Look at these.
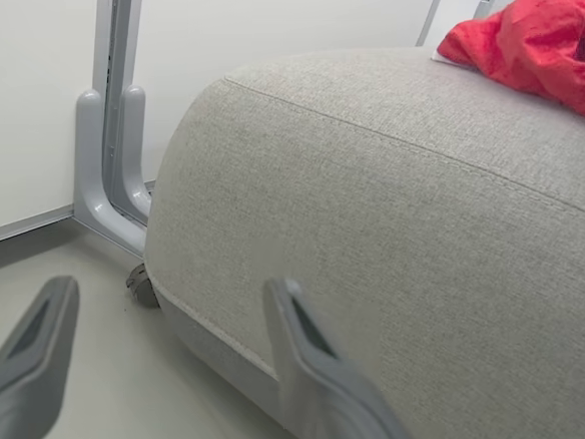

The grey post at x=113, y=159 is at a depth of 696 millimeters.
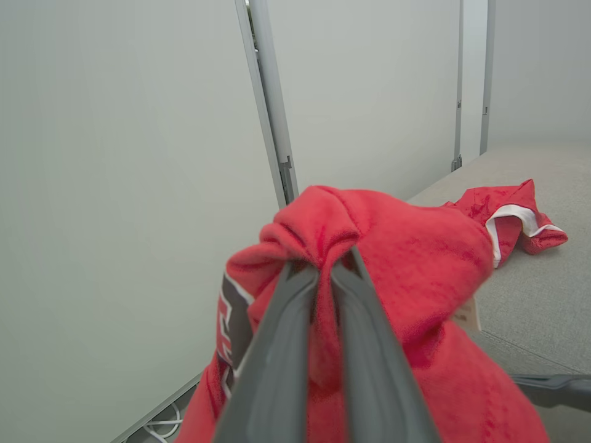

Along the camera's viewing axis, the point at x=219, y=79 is 634 millimeters out.
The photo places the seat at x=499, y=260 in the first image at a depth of 311 millimeters.
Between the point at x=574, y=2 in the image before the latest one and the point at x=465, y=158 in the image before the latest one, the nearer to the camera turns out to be the point at x=465, y=158 in the image before the latest one.
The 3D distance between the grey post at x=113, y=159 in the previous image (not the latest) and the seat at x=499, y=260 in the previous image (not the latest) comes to 553 millimeters.
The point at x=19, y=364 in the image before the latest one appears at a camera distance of 71 millimeters.
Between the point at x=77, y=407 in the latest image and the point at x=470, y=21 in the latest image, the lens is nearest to the point at x=77, y=407 in the latest image.
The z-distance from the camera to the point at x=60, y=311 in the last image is 545 millimeters.
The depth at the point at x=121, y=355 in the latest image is 628 millimeters.
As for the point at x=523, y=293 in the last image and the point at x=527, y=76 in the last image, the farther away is the point at x=527, y=76 in the last image.
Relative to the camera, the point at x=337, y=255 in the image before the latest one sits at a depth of 361 millimeters.
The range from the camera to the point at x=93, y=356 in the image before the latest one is 531 millimeters.
